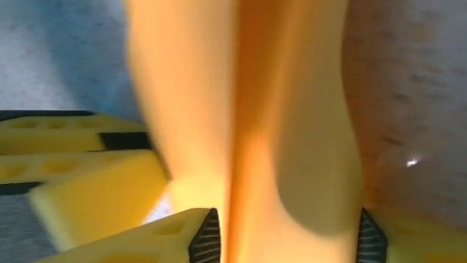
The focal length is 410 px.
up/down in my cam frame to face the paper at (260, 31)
Needs to go up.
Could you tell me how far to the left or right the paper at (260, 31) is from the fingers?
My estimate is 6 millimetres left.
